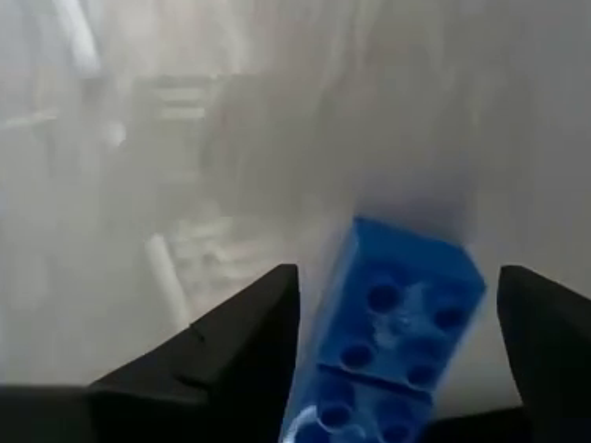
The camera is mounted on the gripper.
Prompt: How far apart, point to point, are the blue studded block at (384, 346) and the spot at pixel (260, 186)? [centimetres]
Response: about 4.9cm

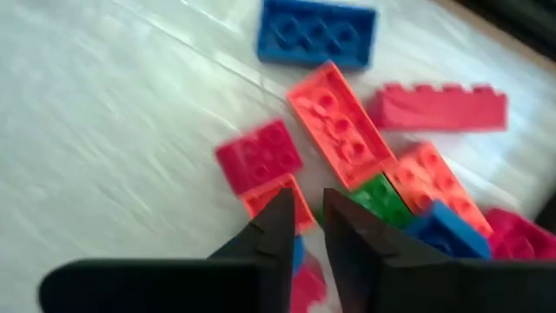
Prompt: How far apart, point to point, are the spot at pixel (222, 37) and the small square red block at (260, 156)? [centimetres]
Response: about 8.1cm

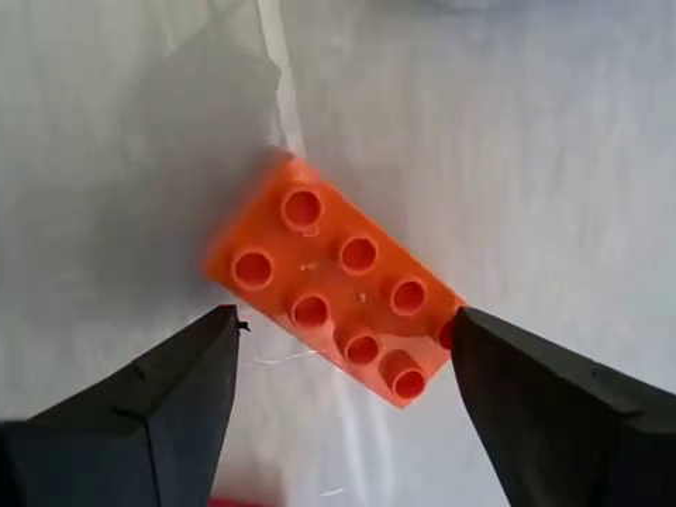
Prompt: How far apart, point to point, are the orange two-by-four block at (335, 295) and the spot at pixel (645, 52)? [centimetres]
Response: about 10.1cm

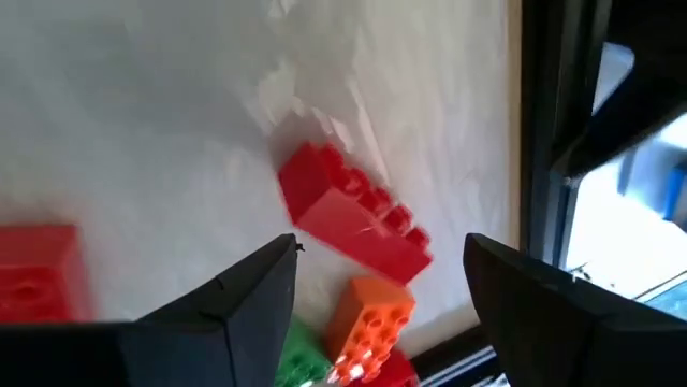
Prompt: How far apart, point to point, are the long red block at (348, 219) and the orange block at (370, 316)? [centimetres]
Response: about 8.0cm

